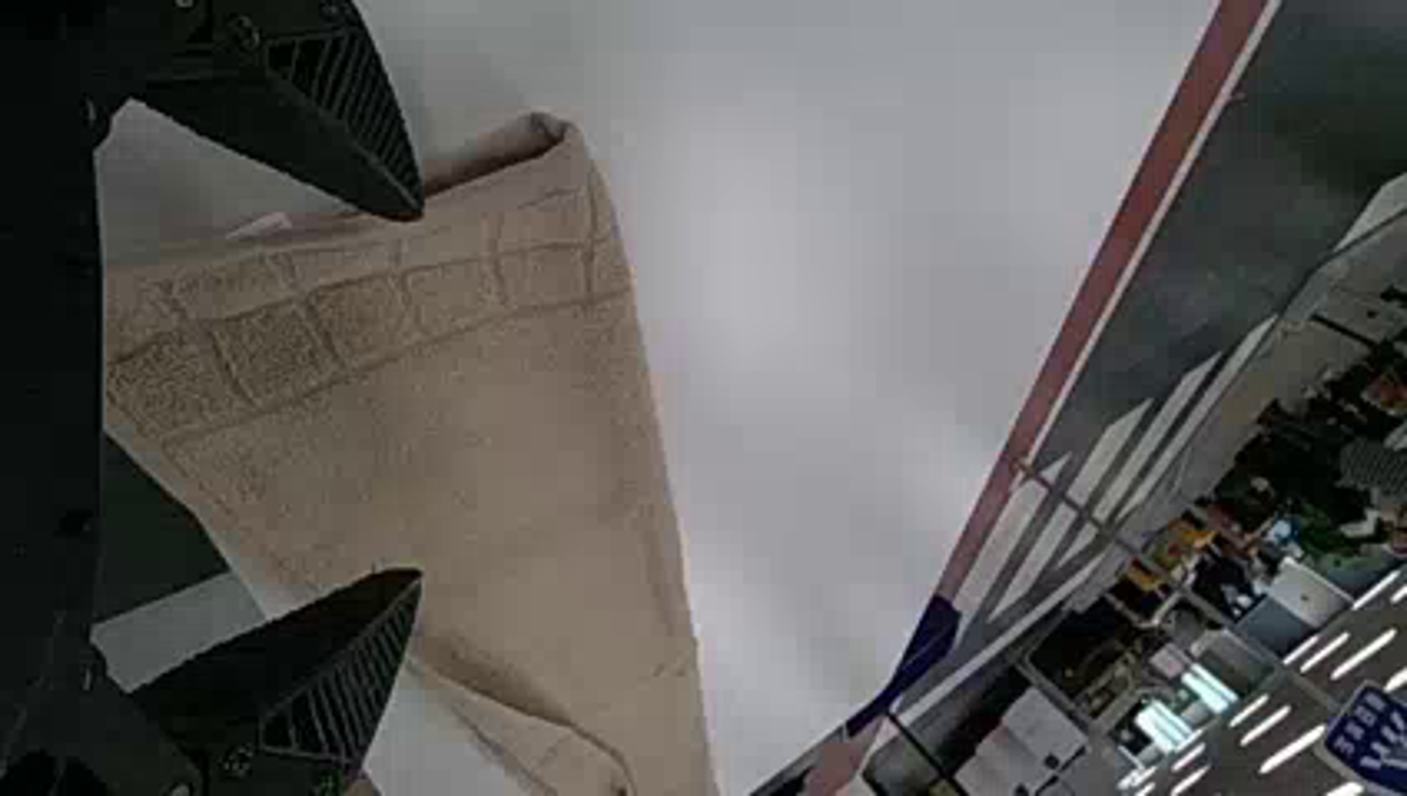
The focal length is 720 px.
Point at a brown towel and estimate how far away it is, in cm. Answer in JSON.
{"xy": [379, 383], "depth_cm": 25.0}
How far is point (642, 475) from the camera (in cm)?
36.9
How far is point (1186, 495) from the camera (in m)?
7.530
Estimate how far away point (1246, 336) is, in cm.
517.0
